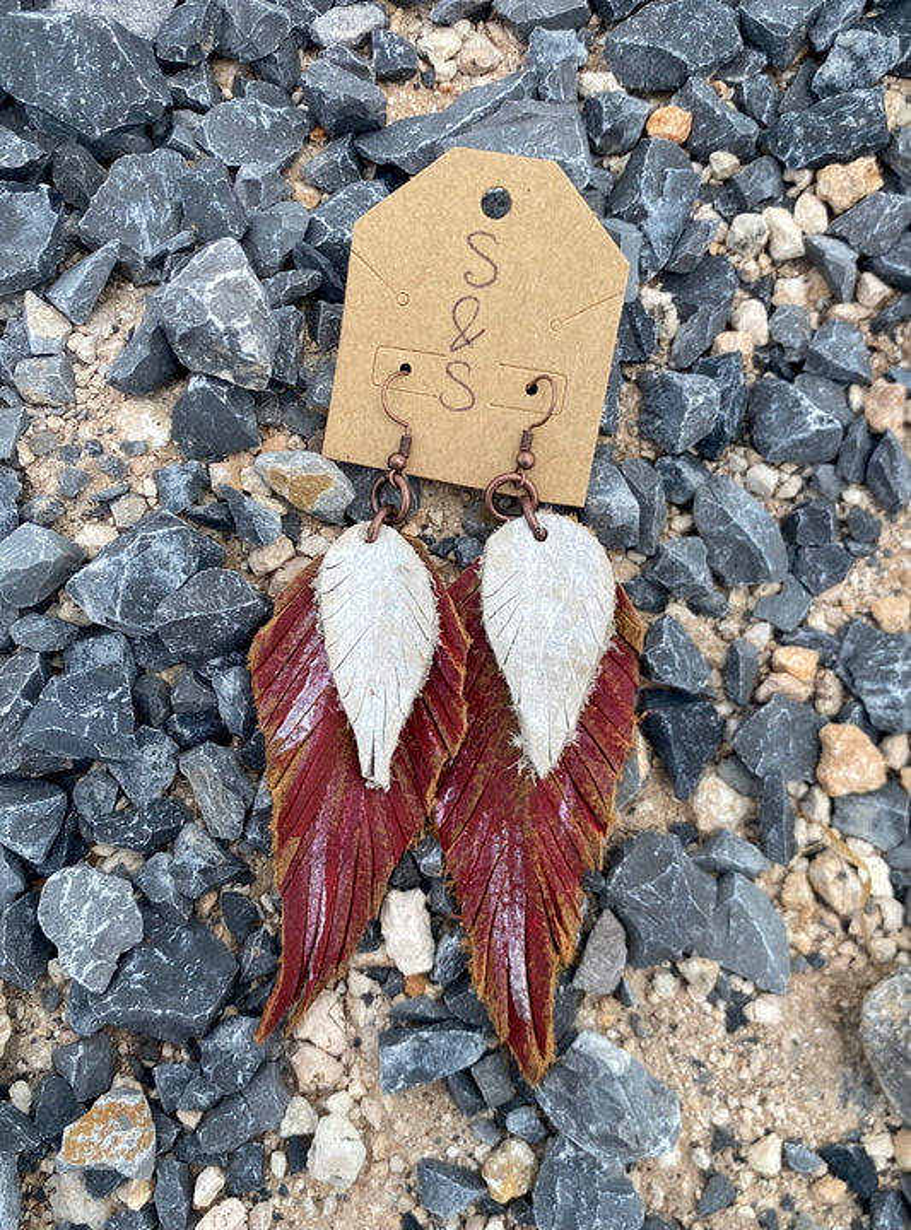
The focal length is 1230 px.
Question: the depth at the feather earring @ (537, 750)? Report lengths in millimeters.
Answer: 232 millimeters

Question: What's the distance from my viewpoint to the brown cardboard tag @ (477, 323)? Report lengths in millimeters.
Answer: 240 millimeters

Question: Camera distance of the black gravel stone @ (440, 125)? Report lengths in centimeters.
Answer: 25 centimeters

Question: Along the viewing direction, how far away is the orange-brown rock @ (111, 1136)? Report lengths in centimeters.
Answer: 22 centimeters

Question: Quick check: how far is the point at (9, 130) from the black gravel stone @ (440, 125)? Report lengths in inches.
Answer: 3 inches

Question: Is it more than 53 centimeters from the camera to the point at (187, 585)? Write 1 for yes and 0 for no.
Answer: 0

